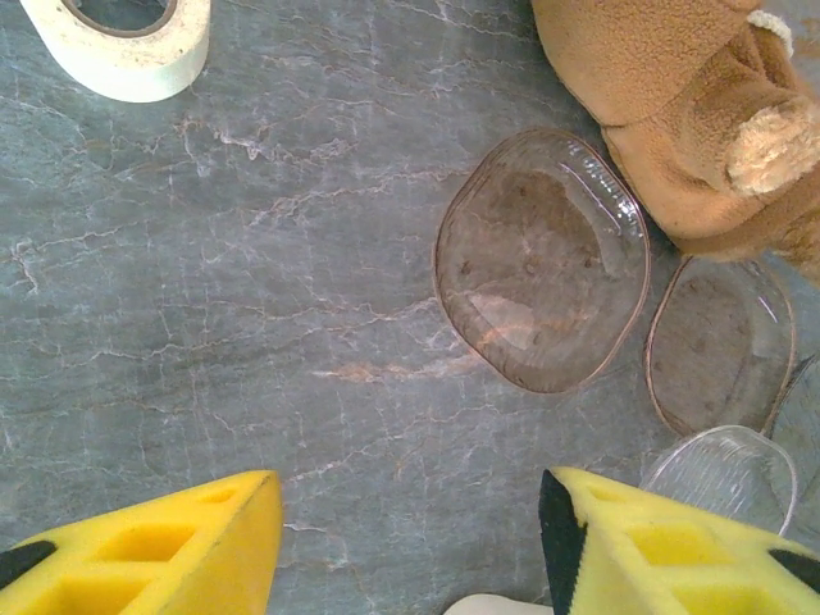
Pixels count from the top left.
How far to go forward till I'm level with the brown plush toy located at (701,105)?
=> 18.9 cm
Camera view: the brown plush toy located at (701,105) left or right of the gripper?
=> right
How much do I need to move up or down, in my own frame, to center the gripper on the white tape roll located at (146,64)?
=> up 7.3 cm
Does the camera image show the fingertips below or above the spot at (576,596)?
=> above
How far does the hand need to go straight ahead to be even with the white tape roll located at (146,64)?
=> 14.6 cm
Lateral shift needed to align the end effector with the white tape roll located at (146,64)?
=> left 10.4 cm
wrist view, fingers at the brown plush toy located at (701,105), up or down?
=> up
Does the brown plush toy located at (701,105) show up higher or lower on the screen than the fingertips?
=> higher
